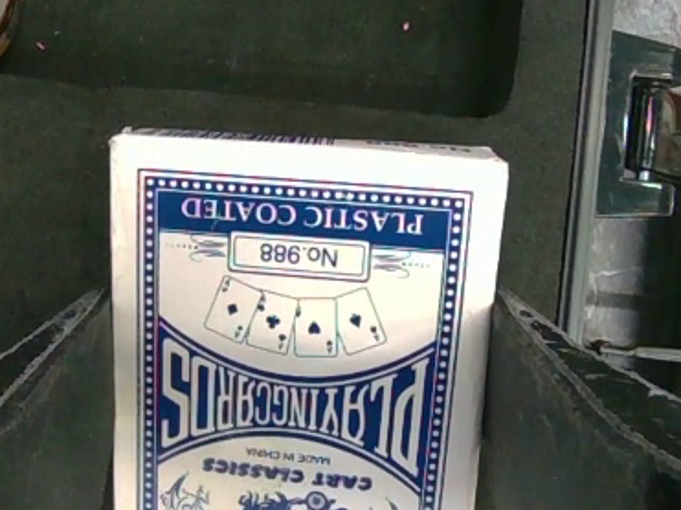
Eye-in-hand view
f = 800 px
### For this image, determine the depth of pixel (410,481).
5.6 in

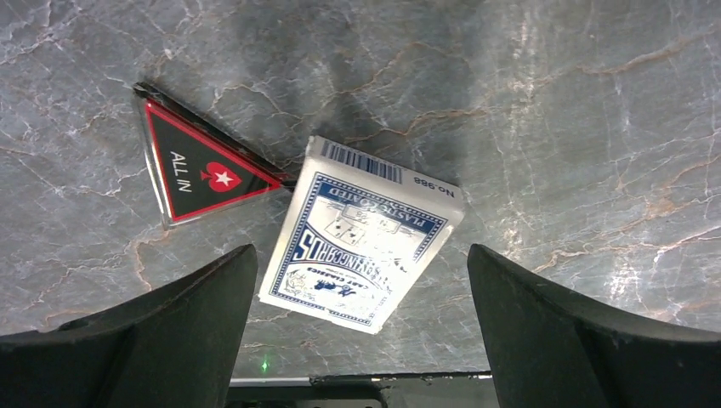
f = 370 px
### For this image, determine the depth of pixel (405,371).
10.1 in

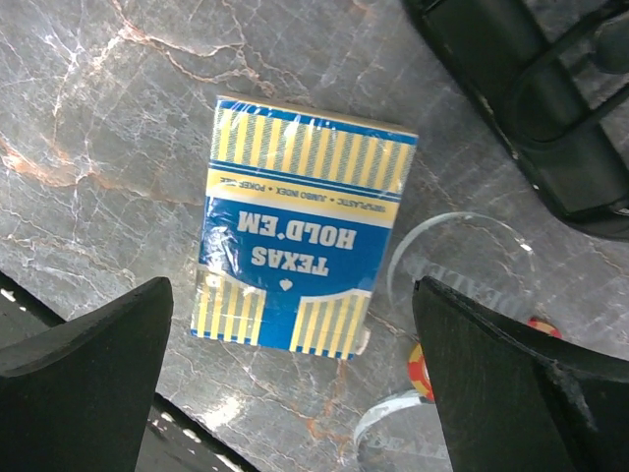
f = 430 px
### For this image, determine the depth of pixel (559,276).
7.3 in

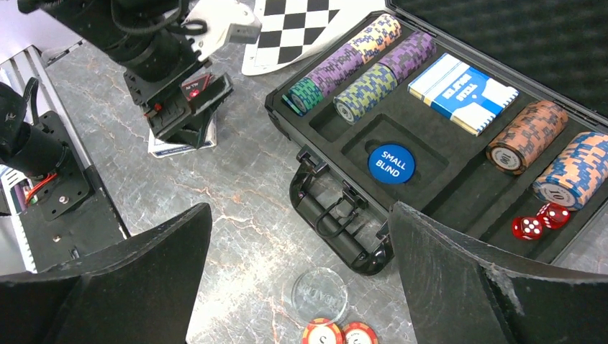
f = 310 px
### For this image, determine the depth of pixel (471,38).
14.5 in

